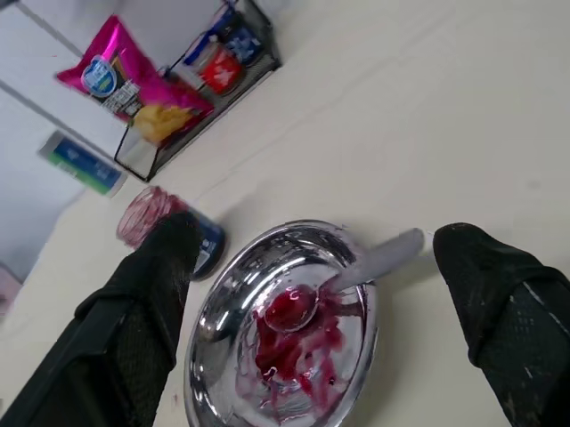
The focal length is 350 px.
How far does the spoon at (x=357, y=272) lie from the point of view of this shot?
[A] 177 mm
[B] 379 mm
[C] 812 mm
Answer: A
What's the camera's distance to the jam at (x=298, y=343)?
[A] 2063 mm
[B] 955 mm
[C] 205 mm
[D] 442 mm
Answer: C
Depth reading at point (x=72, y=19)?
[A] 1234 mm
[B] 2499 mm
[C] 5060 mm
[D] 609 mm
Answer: D
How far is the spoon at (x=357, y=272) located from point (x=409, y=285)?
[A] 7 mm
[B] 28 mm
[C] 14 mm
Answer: B
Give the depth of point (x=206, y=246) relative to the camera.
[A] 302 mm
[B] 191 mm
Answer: A
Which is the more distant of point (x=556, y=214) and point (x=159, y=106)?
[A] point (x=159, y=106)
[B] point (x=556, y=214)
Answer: A
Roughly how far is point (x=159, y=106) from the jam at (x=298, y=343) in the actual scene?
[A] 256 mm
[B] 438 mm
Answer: B
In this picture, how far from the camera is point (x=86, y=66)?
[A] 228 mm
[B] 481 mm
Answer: B
